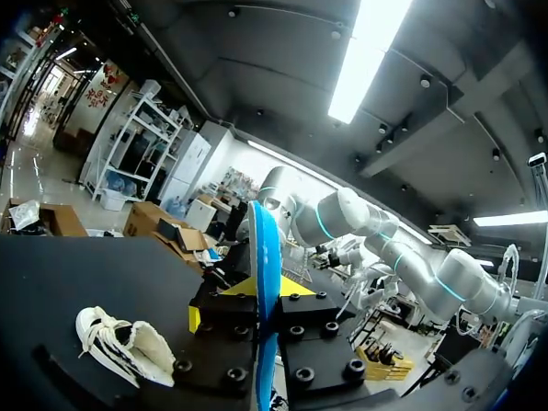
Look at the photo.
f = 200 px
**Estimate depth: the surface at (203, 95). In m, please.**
3.72 meters

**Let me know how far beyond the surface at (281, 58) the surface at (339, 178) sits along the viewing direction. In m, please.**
2.16 meters

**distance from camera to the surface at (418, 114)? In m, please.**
1.96 meters

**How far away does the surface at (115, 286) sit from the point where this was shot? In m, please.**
0.34 meters

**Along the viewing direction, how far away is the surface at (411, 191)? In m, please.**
4.24 meters

